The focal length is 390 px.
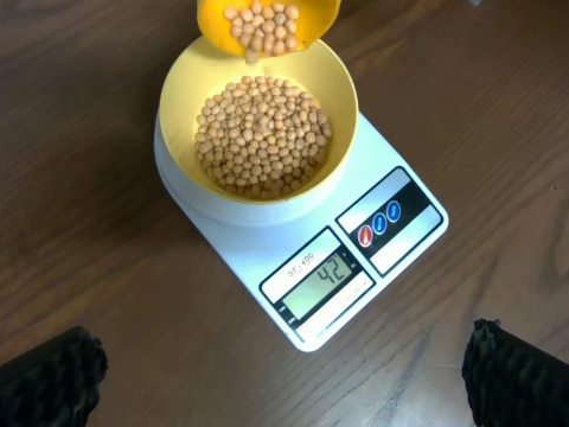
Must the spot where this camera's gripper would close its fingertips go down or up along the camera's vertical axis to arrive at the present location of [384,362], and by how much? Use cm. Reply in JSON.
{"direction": "down", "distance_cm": 7.6}

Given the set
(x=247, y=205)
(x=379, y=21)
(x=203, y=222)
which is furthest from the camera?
(x=379, y=21)

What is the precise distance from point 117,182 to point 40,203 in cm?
6.0

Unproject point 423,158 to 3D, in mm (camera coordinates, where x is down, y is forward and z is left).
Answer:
(-46, 318, -115)

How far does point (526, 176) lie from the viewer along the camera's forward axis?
319 millimetres

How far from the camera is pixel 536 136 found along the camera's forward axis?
32.7cm

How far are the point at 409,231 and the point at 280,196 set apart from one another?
0.343 feet

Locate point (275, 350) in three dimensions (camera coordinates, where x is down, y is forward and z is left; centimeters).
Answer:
(10.0, 28.0, 0.7)

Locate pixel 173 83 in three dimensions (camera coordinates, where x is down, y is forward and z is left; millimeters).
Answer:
(-79, 233, 67)

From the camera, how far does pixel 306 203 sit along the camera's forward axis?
0.246 metres

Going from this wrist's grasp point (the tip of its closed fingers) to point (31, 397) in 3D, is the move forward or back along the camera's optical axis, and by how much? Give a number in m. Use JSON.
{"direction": "back", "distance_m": 0.024}

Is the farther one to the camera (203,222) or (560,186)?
(560,186)

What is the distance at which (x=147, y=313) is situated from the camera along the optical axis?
0.923ft

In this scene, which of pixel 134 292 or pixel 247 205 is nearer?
pixel 247 205

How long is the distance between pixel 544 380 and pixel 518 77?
0.347 meters

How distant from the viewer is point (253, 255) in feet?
0.895

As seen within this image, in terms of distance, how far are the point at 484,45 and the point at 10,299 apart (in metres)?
0.442

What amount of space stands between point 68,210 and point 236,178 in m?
0.140

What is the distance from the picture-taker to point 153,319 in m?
0.281

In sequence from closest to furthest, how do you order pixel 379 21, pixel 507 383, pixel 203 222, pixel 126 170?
1. pixel 507 383
2. pixel 203 222
3. pixel 126 170
4. pixel 379 21

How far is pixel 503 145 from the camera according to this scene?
0.324 meters

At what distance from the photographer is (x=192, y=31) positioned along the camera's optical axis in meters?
0.333

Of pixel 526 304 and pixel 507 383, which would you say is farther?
pixel 526 304

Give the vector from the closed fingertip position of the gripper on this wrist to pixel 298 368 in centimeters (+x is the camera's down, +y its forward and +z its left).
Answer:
(7.8, 18.3, -1.0)

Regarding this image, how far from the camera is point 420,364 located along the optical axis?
0.929 ft

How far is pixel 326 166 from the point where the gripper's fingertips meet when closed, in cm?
17.0

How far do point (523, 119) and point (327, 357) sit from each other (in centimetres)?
26.1
